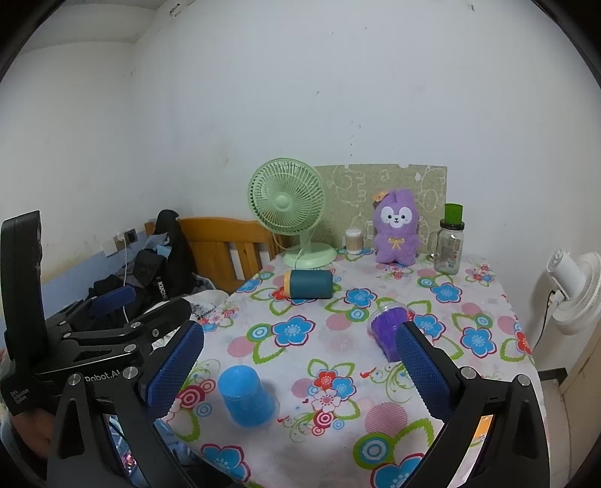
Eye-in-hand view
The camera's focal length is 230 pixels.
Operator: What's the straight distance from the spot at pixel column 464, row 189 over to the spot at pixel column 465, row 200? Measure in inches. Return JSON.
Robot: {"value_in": 1.4}
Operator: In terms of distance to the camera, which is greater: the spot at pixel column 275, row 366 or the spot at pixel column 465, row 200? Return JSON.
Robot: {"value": "spot at pixel column 465, row 200"}
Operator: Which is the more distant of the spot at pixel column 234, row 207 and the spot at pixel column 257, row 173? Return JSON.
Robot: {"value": "spot at pixel column 234, row 207"}
